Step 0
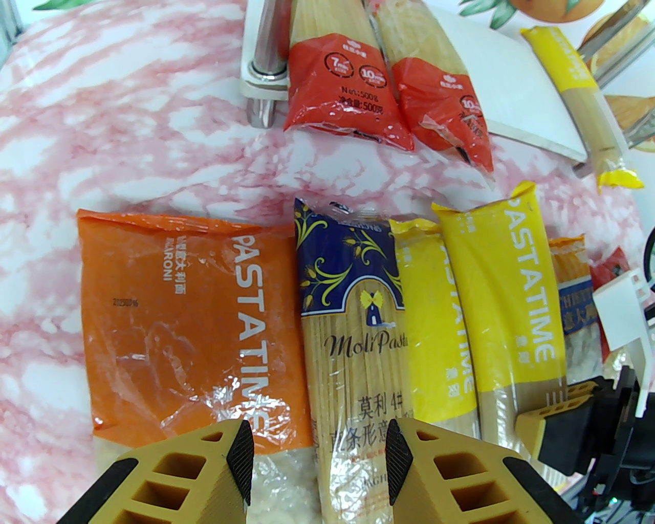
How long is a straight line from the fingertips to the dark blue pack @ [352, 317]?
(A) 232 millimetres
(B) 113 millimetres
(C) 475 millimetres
(B)
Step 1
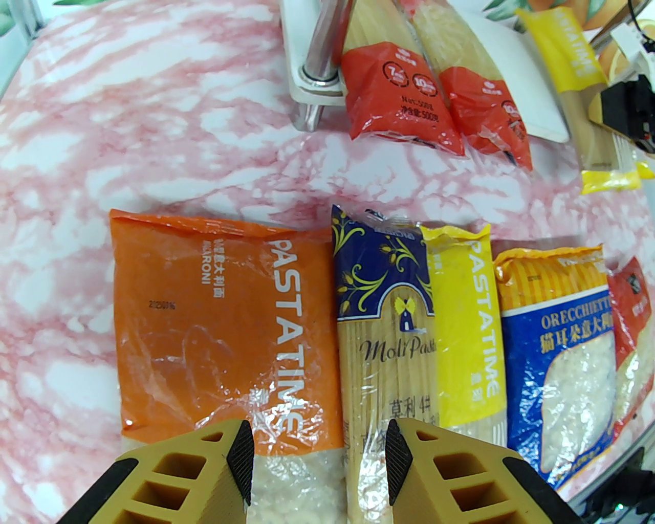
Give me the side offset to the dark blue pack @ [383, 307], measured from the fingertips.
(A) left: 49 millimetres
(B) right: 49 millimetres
(B)
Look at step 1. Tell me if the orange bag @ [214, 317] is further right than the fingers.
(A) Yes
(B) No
(B)
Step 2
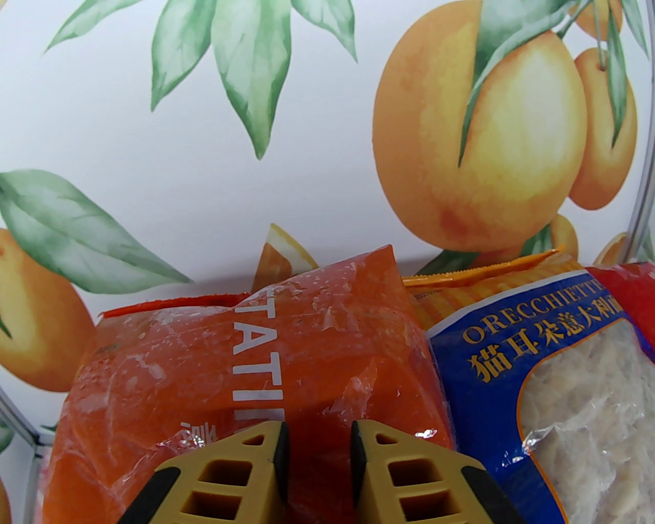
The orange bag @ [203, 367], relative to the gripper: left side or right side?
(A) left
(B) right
(A)
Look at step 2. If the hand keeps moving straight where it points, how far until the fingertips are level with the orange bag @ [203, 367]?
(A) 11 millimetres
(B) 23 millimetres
(B)
